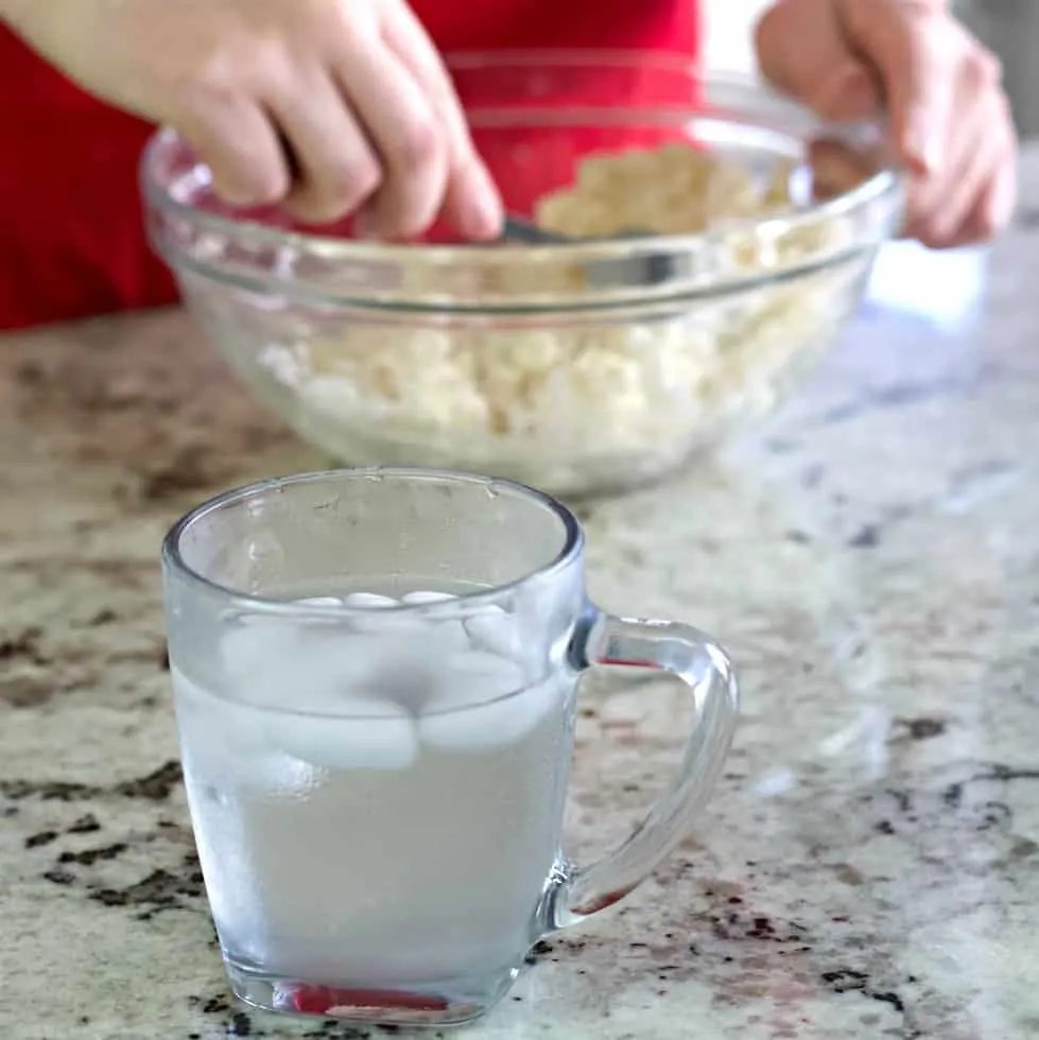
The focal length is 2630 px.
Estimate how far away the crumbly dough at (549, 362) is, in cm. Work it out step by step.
Edges: (225, 351), (846, 312)
Physical span ≈ 18.5 cm
Span in pixels = √((846 - 225)² + (351 - 312)²) = 622 px
Depth = focal length · physical span / span in pixels = 2630 · 18.5 / 622 = 78.2 cm
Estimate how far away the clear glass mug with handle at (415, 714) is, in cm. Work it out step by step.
Edges: (176, 721), (736, 721)
Physical span ≈ 11.2 cm
Span in pixels = 736 - 176 = 560 px
Depth = focal length · physical span / span in pixels = 2630 · 11.2 / 560 = 52.6 cm
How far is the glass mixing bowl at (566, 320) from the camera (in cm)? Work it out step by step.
Edges: (146, 216), (901, 216)
Physical span ≈ 22.4 cm
Span in pixels = 901 - 146 = 755 px
Depth = focal length · physical span / span in pixels = 2630 · 22.4 / 755 = 78.0 cm
